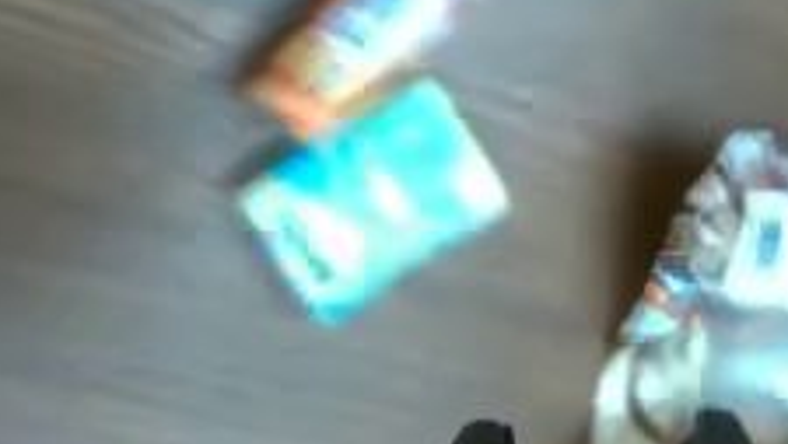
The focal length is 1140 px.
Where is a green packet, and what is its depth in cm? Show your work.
Location: (379, 194)
Opposite edges: (274, 265), (471, 138)
Apparent span = √((471 − 274)² + (265 − 138)²) = 234 px
Physical span ≈ 7.5 cm
Distance from the camera = focal length × physical span ÷ apparent span = 1140 × 7.5 ÷ 234 = 36.5 cm
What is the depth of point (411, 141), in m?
0.372
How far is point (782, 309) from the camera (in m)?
0.431
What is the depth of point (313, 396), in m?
0.396
